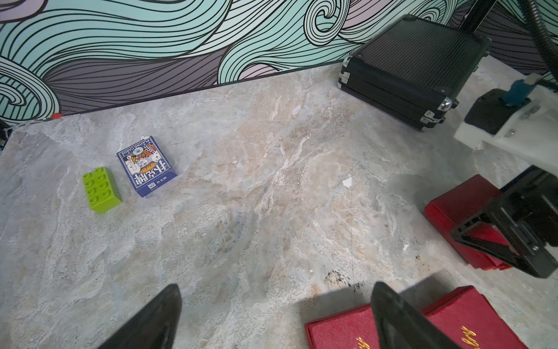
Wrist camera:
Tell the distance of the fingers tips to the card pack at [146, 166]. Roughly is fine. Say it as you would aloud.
Thirty centimetres.

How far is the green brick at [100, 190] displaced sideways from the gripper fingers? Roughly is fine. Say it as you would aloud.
Left twenty-six centimetres.

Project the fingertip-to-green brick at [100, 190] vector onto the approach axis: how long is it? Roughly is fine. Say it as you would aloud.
Nineteen centimetres.

